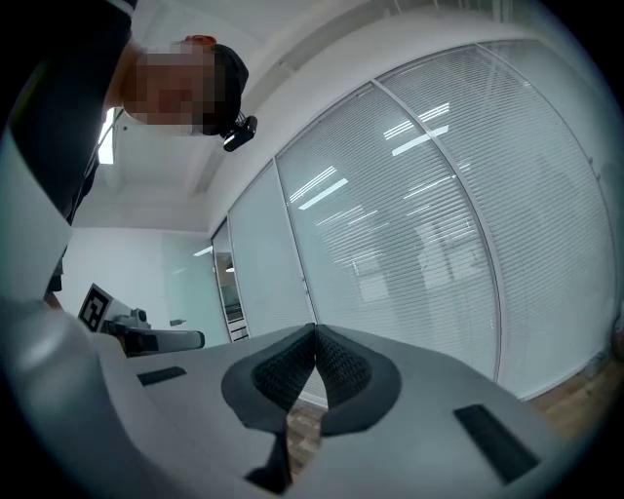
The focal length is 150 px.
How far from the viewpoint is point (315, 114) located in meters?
0.837

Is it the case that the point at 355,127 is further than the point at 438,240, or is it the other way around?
the point at 355,127

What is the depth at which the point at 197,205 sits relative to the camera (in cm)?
208.9

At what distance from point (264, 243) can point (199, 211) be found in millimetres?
1878

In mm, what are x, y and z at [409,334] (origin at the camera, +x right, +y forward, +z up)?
(458, 578, -410)

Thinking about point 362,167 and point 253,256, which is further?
point 253,256

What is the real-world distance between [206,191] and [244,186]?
4.900ft

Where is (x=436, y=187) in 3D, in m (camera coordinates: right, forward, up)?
(0.541, 0.512, 0.273)

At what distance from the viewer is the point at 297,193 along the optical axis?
38.11 inches

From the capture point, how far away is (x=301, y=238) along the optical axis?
3.133ft

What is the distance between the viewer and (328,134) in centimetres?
81.6

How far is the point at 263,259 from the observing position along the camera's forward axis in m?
1.198

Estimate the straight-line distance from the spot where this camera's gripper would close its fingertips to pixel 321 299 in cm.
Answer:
81.7

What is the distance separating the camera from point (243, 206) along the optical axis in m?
1.410

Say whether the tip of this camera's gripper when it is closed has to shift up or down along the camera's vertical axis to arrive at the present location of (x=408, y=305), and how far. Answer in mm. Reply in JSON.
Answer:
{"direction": "down", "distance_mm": 208}

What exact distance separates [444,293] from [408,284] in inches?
6.61

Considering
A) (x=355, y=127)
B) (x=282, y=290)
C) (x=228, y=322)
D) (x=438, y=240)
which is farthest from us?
(x=228, y=322)

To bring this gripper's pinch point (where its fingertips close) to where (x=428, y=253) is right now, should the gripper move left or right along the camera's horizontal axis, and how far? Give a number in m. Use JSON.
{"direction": "right", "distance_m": 0.507}

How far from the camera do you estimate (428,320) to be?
532 millimetres

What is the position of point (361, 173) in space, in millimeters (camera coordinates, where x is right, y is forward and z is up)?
(254, 716, 403)

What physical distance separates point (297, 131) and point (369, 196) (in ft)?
2.527

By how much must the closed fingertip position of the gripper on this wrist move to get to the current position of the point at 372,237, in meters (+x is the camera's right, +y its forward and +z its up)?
(0.301, 0.592, 0.113)

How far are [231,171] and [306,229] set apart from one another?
149.1 cm

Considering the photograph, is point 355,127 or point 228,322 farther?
point 228,322

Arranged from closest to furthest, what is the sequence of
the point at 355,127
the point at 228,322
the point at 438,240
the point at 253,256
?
1. the point at 438,240
2. the point at 355,127
3. the point at 253,256
4. the point at 228,322

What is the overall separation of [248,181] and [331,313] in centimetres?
139.4

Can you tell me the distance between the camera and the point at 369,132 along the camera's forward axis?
667 millimetres
